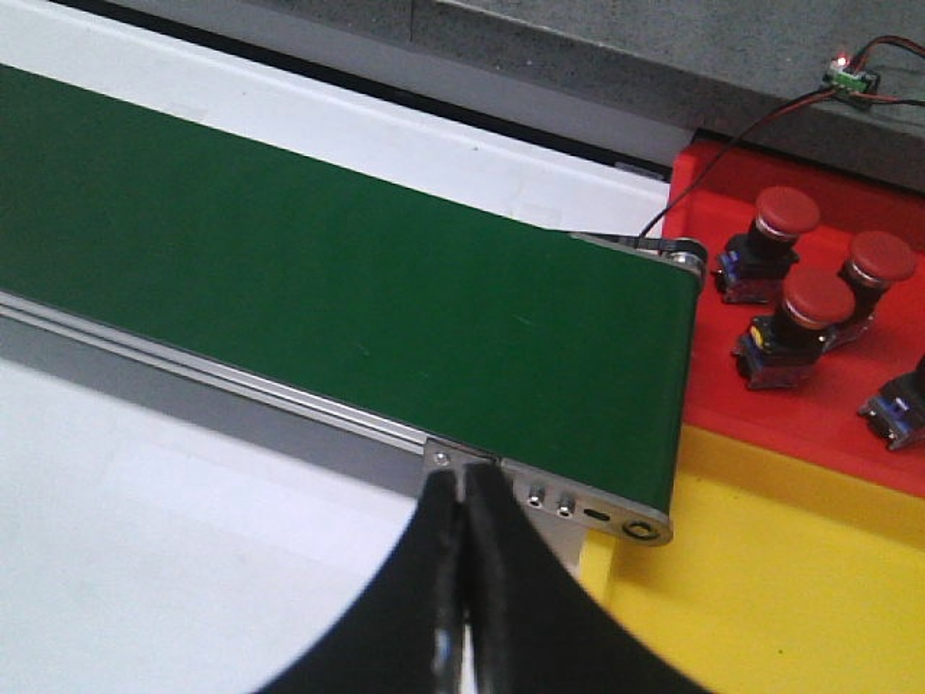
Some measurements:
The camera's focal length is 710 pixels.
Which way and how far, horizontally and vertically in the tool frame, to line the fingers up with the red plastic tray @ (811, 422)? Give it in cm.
right 20.5; down 12.9
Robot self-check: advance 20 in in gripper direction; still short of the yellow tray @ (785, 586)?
no
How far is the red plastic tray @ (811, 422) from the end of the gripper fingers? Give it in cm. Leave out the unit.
37.2
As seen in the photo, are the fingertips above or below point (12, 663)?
above
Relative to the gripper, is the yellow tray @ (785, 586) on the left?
no
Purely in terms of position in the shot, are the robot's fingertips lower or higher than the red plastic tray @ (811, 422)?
lower
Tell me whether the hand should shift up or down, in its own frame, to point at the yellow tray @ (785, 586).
down
